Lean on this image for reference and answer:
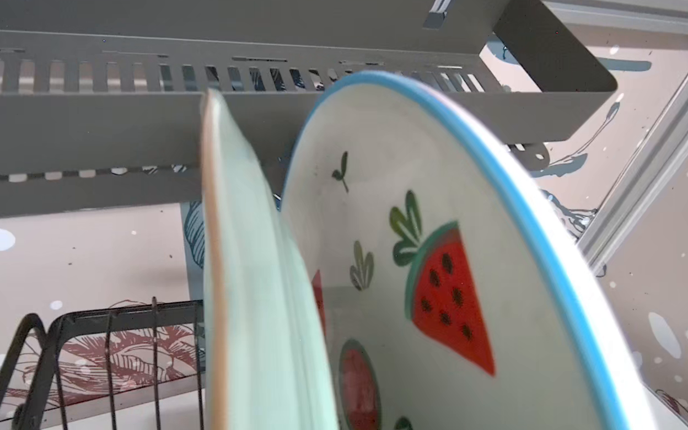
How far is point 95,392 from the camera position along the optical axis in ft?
1.318

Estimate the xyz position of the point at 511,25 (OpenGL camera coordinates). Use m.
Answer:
(0.127, 0.135, -0.320)

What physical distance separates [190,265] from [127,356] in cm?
13.8

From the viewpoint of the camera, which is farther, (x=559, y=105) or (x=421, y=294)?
(x=559, y=105)

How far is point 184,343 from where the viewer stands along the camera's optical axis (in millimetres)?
431

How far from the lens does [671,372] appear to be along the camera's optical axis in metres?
0.601

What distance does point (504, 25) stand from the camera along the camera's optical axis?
32.6 centimetres

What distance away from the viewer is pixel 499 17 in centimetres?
32.9

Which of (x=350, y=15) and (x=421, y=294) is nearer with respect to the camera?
(x=421, y=294)

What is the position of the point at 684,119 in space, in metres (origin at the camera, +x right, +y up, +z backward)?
(0.449, 0.114, -0.564)

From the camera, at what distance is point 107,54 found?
0.217m

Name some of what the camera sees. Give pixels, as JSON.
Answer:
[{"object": "pale mint plate", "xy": [263, 388]}]

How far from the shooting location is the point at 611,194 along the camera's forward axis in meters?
0.637

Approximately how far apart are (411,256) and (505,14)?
29.0cm

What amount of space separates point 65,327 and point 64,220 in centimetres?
15.9

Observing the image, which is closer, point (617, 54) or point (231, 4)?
point (231, 4)

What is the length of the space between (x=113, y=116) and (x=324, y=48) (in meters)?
0.187

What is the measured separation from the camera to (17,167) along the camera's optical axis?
133 millimetres
